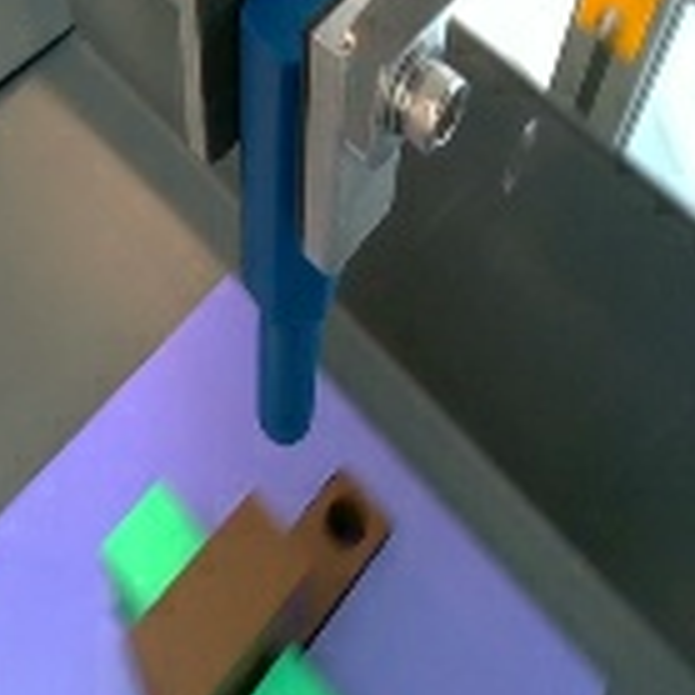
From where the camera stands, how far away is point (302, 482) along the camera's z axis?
366mm

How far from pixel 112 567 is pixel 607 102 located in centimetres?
27.4

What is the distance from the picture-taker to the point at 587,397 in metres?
0.40

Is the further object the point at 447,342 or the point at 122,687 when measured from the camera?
the point at 447,342

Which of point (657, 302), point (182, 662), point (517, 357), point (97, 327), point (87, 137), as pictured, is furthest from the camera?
point (87, 137)

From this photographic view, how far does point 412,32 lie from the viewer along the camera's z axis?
110 millimetres

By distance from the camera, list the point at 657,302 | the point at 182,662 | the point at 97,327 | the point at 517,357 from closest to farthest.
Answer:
the point at 182,662, the point at 657,302, the point at 517,357, the point at 97,327

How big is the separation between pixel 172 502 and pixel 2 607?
0.10m

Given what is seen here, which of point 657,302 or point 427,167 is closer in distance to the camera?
point 657,302

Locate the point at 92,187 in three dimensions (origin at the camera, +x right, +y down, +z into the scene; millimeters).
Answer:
(-165, -78, 489)

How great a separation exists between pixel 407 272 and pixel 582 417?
10.6cm

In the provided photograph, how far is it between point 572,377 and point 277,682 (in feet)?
0.64

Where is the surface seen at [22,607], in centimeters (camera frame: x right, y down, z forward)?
(-14.1, 8.5, 32.4)

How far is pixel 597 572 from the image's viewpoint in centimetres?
42.2

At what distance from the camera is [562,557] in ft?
1.40

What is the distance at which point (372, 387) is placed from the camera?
0.45 metres

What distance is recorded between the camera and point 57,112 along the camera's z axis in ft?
1.68

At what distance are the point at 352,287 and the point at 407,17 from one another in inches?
13.94

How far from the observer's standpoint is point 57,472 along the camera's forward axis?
35.1 centimetres

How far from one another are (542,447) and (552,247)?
0.08 metres

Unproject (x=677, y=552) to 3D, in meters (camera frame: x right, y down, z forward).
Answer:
(0.154, 0.072, 0.391)

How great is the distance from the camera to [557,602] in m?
0.42

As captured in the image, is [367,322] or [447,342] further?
[367,322]
